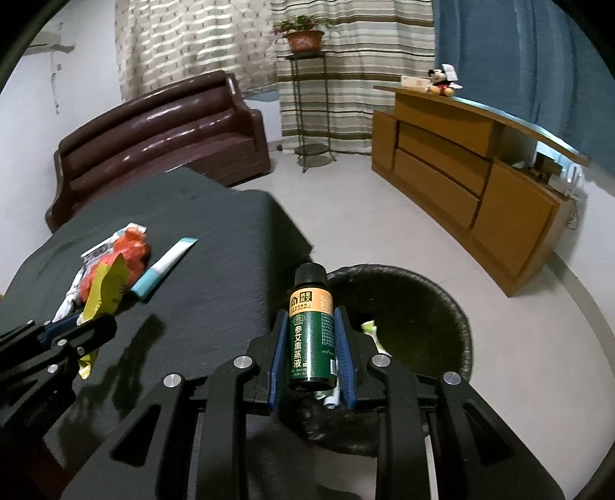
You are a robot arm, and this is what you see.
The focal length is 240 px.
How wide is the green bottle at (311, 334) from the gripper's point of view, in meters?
0.020 m
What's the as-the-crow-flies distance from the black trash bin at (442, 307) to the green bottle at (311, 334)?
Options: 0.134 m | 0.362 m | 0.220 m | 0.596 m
0.220 m
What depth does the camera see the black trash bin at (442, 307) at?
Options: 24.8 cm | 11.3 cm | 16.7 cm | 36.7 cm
24.8 cm
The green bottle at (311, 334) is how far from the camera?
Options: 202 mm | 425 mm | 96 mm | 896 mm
96 mm
